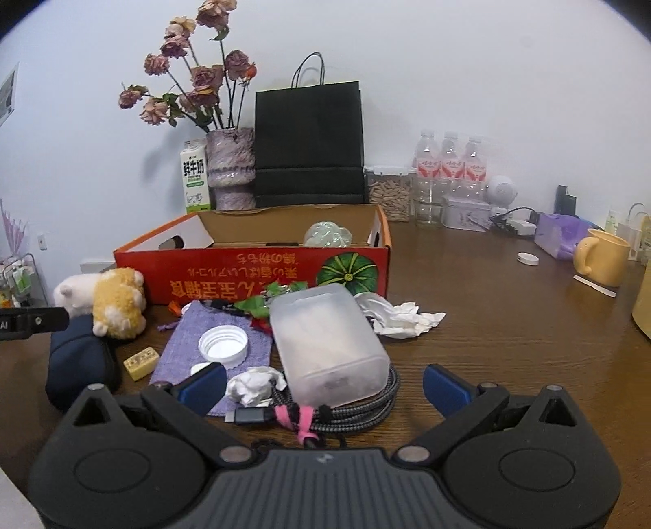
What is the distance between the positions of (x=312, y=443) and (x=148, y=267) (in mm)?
280

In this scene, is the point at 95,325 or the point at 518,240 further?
the point at 518,240

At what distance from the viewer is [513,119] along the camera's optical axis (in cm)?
58.1

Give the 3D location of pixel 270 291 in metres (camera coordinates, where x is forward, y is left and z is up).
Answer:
(0.265, 0.050, 0.001)

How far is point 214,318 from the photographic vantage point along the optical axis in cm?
27.5

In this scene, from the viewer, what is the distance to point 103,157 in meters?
0.812

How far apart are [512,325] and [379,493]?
0.959 ft

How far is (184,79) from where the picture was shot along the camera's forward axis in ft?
2.182

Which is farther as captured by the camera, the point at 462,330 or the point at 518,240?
the point at 518,240

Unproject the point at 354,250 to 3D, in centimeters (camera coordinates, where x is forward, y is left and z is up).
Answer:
(27.1, -2.6, 3.9)

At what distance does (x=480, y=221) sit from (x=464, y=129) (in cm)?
25.7

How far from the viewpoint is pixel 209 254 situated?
0.956 feet

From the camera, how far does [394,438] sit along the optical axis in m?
0.170

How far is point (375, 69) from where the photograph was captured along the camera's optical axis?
1.969 feet

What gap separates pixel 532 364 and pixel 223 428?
25.3 cm

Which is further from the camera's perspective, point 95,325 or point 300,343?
point 95,325

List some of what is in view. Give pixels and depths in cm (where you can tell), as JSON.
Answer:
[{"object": "purple cloth", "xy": [180, 342], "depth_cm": 24.5}, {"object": "coiled braided cable", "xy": [358, 411]}, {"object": "yellow eraser", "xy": [140, 362], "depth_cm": 21.8}, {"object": "frosted plastic box", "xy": [325, 341], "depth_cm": 18.9}, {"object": "pouch", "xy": [77, 362], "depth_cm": 18.8}, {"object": "open red cardboard box", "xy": [251, 269], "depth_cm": 29.3}]

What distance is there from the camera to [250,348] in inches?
9.76
